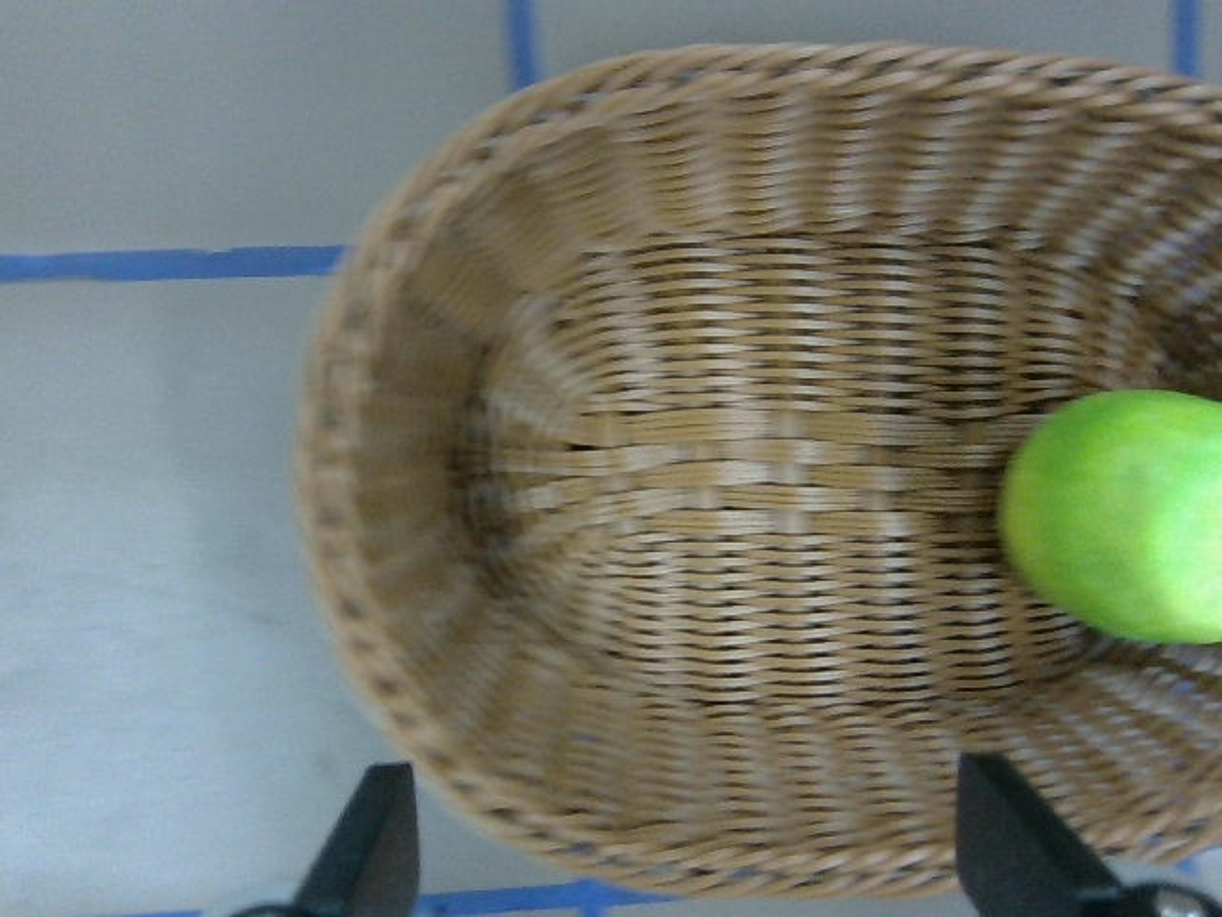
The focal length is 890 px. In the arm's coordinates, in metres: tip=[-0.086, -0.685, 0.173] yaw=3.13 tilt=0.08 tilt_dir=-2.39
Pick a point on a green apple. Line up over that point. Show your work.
Green apple: at (1110, 516)
Going straight down, the gripper lands at: (627, 603)
Error right in the image: about 0.140 m
Error up in the image: about 0.032 m
Image right, in the arm's axes = (cos(yaw), sin(yaw)) = (cos(3.13), sin(3.13)) = (-1.000, 0.012)
Image up, in the arm's axes = (-sin(yaw), cos(yaw)) = (-0.012, -1.000)
Move = error right * image right + error up * image up = 0.140 * (-1.000, 0.012) + 0.032 * (-0.012, -1.000) = (-0.140, -0.030) m
New position = tip + move = (-0.086, -0.685) + (-0.140, -0.030) = (-0.226, -0.715) m
Length of the move = sqrt((-0.140)^2 + (-0.030)^2) = 0.143 m
Lined up to begin with (within 0.02 m)? 0.143 >= 0.02, so no
